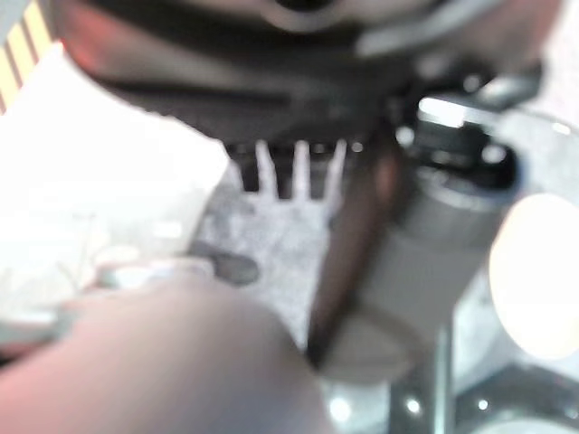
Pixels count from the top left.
When you look at this picture and think about how far things are from the camera, which would you say is nearer, the surface at (174, 115) or the surface at (280, 172)? The surface at (174, 115).
How far away does the surface at (105, 364) sit from the point where this was shot (mm)? 76mm.
How big is the depth gap between the surface at (115, 362) and the surface at (177, 25) (mm)? 39mm.
Estimate the distance from the camera to the surface at (422, 182). Give it in mm. 48mm.
Quick one: depth of the surface at (169, 239) (mm)? 530mm.
Length of the straight line joining the surface at (177, 25) and the surface at (174, 115) (mm)? 24mm.
